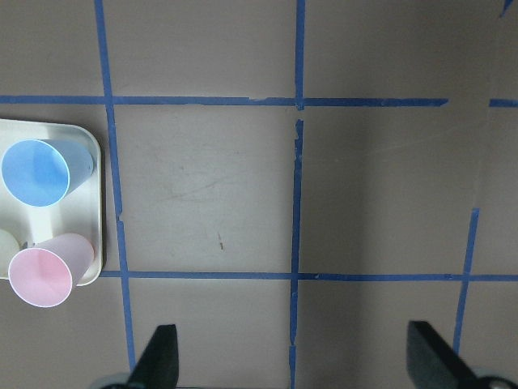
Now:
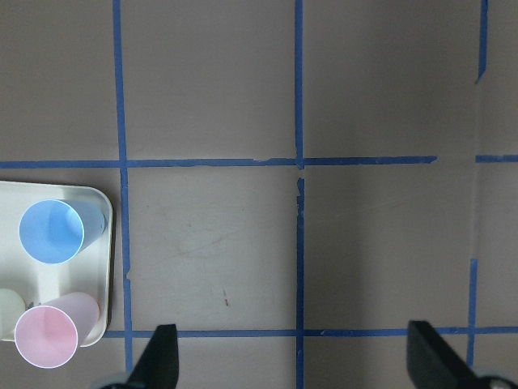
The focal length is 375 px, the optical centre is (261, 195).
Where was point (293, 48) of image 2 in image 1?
out of view
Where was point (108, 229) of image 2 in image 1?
[97, 170]
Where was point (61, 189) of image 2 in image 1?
[44, 127]
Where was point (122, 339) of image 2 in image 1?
[118, 279]
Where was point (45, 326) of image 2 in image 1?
[39, 267]
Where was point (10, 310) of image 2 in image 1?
[3, 250]
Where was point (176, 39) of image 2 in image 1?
out of view
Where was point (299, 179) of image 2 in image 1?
[298, 121]
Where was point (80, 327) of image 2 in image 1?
[75, 268]
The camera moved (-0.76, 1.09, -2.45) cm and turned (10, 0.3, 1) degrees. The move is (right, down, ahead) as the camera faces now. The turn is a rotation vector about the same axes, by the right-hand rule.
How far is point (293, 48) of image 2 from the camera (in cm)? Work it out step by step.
Same point in image 1: out of view, so can't triangulate
Estimated depth ≈ 49.6 cm
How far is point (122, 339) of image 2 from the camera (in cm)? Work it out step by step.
Same point in image 1: (118, 279)
Lens distortion: small
Without the rotation = (118, 279) rotated by (-10, -0.3, -1) degrees = (110, 354)
Disparity in y = 354 − 339 = 15 px
Pixels from centre = 354 − 195 = 159 px
Depth = (focal length × move down − pixels from centre × move ahead) ÷ disparity = (375 × 1.09 − 159 × (-2.45)) ÷ 15 = (408.75 − (-389.55)) ÷ 15 = 798.3 ÷ 15 = 53.2 cm
